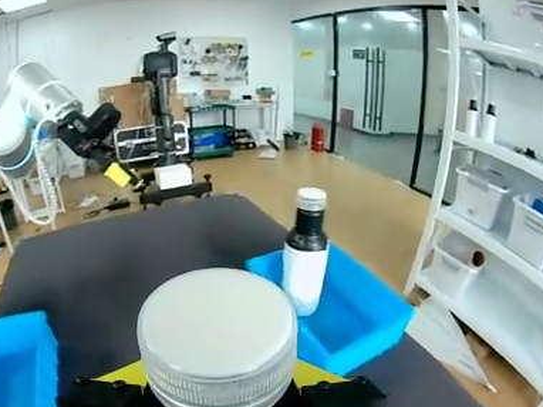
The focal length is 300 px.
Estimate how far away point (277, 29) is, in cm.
394.1
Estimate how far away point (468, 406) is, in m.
0.29
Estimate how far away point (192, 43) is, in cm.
364.8
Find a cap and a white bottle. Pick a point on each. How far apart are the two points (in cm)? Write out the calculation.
Cap: pixel (310, 198), depth ≈ 37.7 cm
White bottle: pixel (306, 245), depth ≈ 40.3 cm
Offset across the image ≈ 6.0 cm
Depth offset = 40.3 − 37.7 = 2.6 cm
Total distance = √(offset across the image² + depth offset²) = √(6.0² + 2.6²) = 6.5 cm
